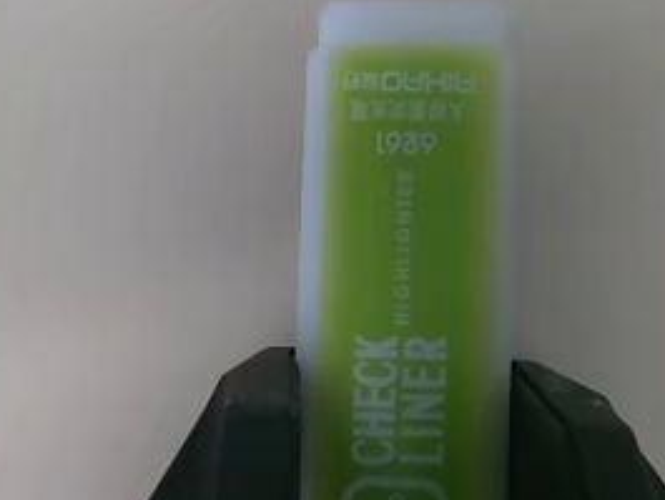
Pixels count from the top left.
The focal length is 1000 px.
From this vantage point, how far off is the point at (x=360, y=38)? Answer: roughly 0.116 meters
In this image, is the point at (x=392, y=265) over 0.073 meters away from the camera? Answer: yes
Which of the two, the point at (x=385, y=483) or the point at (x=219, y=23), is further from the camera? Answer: the point at (x=219, y=23)
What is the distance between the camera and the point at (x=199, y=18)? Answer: roughly 0.140 meters
